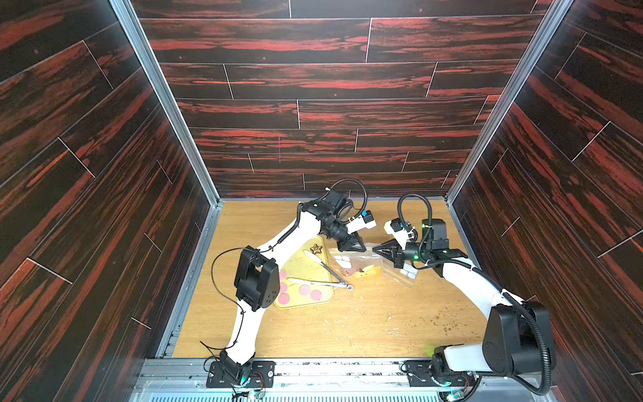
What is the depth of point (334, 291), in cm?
91.0
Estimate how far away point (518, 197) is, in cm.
81.9
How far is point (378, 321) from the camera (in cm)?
85.7
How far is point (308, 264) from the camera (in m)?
0.99
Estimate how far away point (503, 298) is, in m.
0.47
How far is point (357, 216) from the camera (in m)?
0.75
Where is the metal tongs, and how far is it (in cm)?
(339, 283), 91.1 cm
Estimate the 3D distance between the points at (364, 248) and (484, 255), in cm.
56.7
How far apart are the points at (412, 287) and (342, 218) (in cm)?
42.8
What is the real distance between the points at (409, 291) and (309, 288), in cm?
37.6
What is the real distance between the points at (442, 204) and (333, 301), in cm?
73.5
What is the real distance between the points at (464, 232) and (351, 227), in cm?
69.9
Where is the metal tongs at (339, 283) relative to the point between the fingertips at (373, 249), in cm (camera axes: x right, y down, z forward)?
-10.4, 13.7, 9.4
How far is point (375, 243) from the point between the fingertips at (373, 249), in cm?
3.0
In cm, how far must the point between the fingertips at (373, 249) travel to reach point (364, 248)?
3.5
